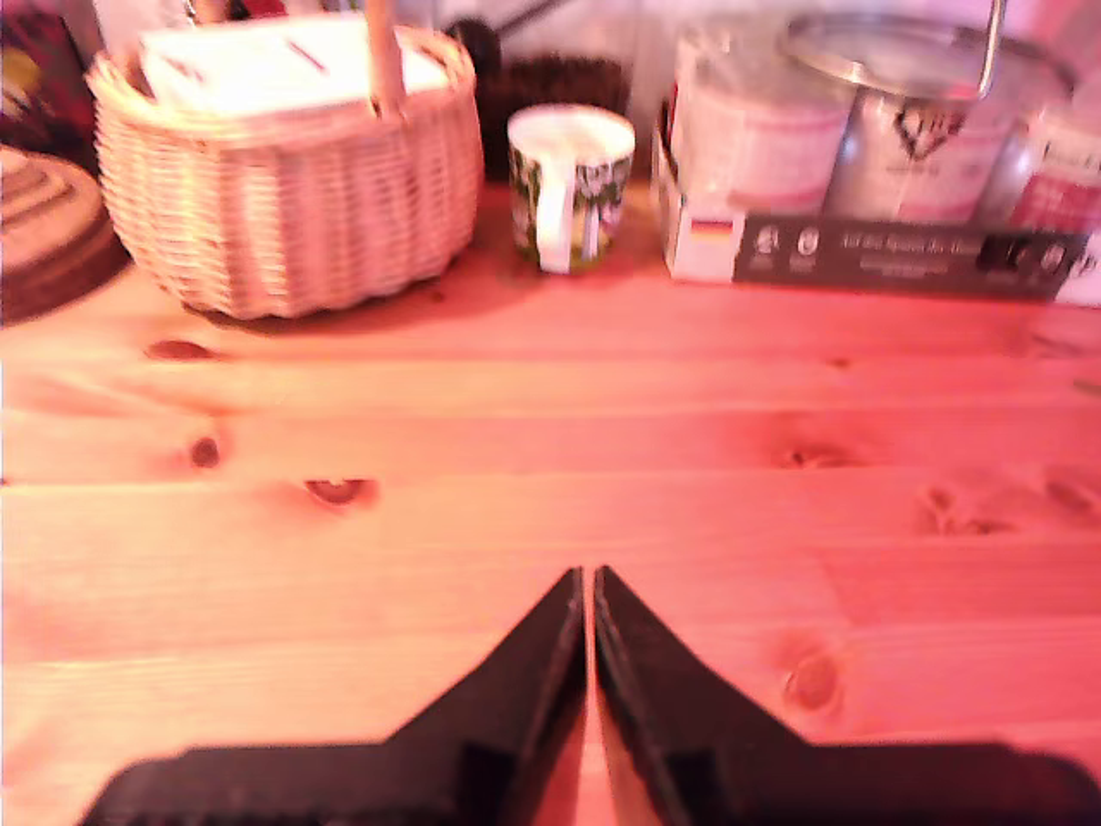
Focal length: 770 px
Prompt: What is the position of the small white mug expressed in the camera frame? Axes: x forward, y left, z up. Answer in centimetres.
Response: [47.9, -1.0, 14.3]

